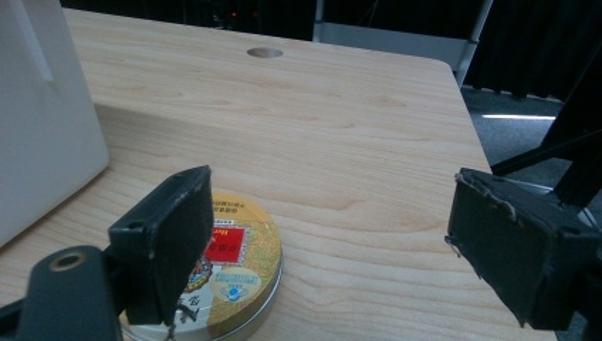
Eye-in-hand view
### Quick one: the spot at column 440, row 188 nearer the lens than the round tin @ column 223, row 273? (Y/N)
N

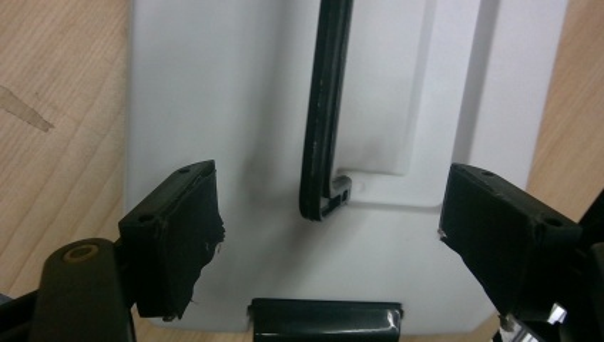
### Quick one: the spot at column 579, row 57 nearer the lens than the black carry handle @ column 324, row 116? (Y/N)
N

